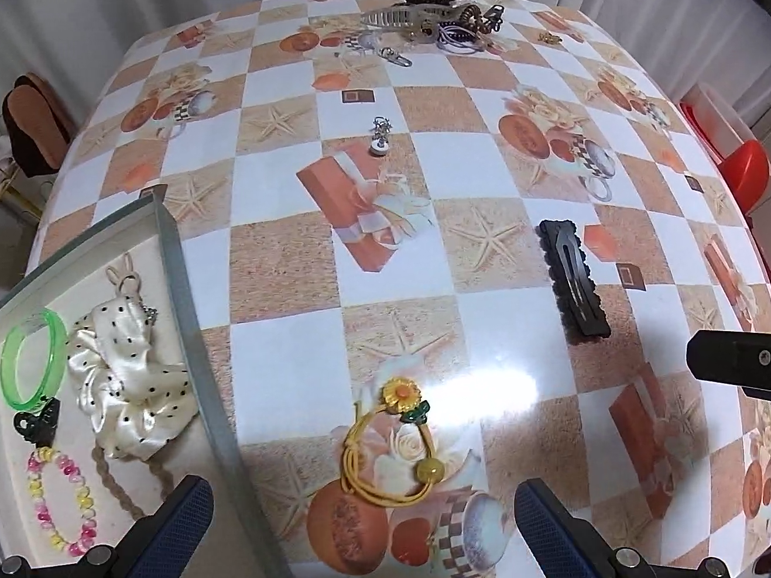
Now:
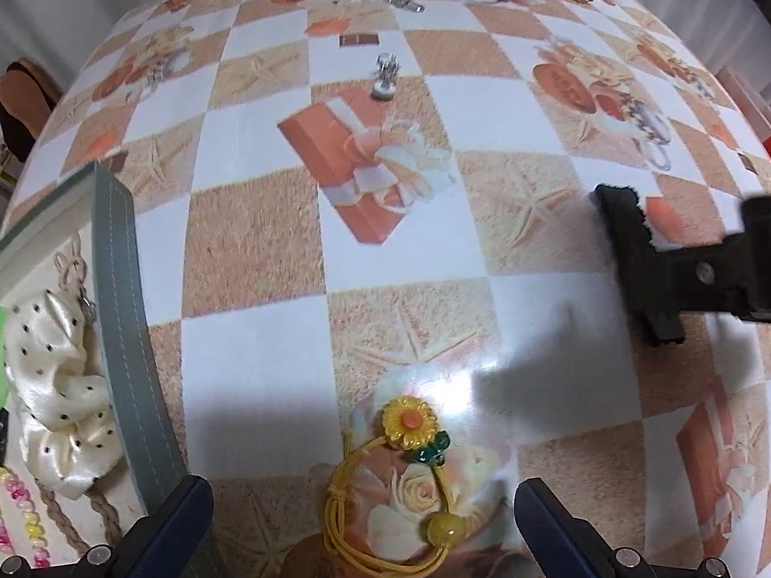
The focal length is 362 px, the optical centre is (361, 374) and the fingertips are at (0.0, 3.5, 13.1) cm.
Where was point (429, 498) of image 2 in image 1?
[417, 449]
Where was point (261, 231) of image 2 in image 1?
[290, 260]
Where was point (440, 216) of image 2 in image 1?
[421, 251]
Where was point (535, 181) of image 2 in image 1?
[493, 221]
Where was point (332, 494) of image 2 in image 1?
[349, 446]
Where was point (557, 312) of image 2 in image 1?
[507, 317]
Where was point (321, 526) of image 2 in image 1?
[340, 472]
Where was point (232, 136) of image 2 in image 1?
[260, 180]
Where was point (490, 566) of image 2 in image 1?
[465, 502]
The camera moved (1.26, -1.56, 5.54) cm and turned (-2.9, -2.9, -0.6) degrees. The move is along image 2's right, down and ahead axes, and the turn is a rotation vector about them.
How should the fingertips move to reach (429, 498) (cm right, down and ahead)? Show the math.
In image 1: (417, 449)
Lens distortion: small
Corrected for the turn = (417, 449) rotated by (2.9, 2.9, 0.6) degrees = (435, 431)
Shift in y = 431 − 498 = -67 px
Pixels from centre = 431 − 374 = 57 px
Depth = (focal length × move down − pixels from centre × move ahead) / shift = (362 × (-1.56) − 57 × 5.54) / (-67) = (-564.72 − 315.78) / (-67) = -880.5 / (-67) = 13.1 cm
Right of the camera ≈ 2.6 cm
Down from the camera ≈ 4.7 cm
Offset = (right, down, depth) − fingertips = (2.6, 4.7, 13.1) − (0.0, 3.5, 13.1) = (2.6, 1.2, 0.0) cm
Between the fingers? maybe
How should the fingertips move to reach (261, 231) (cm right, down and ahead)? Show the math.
In image 1: (290, 260)
Lens distortion: too large to triangulate
Depth ≈ 14.3 cm
Right of the camera ≈ -4.3 cm
Down from the camera ≈ -6.2 cm
Offset = (right, down, depth) − fingertips = (-4.3, -6.2, 14.3) − (0.0, 3.5, 13.1) = (-4.3, -9.7, 1.2) cm
Between the fingers? no
